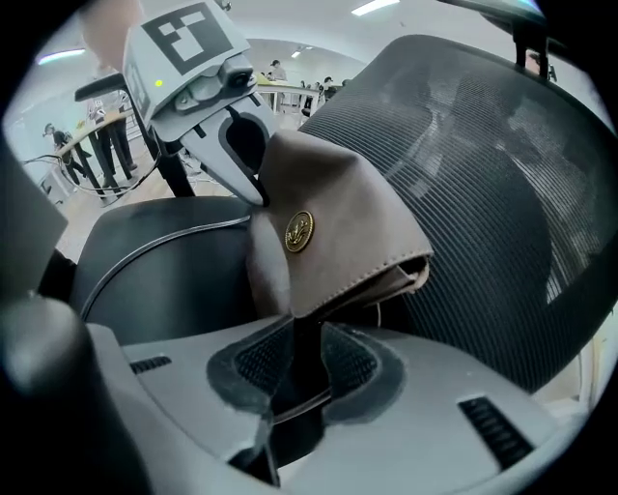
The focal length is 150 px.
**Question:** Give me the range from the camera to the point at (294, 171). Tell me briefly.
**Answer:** Depth: 4.6in.

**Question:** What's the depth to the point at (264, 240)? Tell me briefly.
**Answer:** 5.8in, roughly.

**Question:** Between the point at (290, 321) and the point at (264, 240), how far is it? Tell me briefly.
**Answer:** Somewhere around 3.3in.

